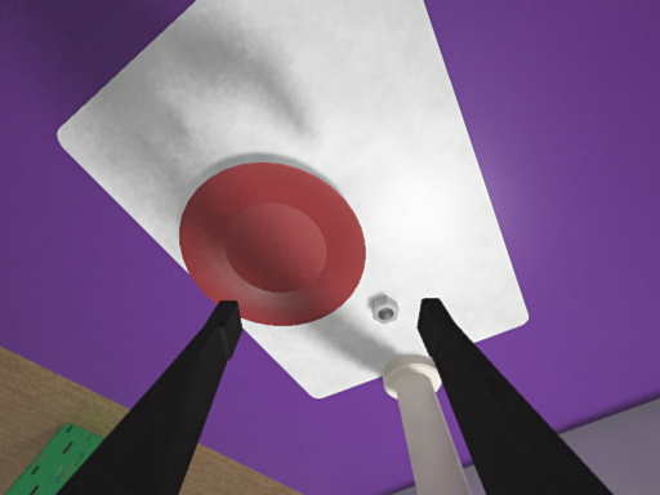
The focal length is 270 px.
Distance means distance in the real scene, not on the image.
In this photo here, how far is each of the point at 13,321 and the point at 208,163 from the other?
407 millimetres

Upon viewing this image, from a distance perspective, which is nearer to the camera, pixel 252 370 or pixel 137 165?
pixel 137 165

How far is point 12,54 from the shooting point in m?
0.240

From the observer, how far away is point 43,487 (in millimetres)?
1701

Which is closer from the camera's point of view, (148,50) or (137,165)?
(148,50)

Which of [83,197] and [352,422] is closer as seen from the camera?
[83,197]

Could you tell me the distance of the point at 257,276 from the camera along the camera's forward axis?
1.125 ft

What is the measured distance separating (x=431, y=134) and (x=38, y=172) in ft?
1.380

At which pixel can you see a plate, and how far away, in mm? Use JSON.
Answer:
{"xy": [272, 244], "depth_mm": 321}

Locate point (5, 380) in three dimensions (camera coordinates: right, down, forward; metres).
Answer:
(-2.137, 0.879, 1.749)

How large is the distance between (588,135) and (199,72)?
0.382m

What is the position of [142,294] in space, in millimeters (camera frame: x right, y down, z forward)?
(-258, 65, 365)

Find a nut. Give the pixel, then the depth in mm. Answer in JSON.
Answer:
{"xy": [387, 313], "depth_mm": 367}

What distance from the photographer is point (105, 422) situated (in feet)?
6.420

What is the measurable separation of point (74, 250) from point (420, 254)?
0.435m

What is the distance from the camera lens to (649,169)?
279mm

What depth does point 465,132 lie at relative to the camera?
26.4 centimetres

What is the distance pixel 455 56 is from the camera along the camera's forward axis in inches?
9.29

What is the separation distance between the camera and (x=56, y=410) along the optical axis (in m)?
1.897
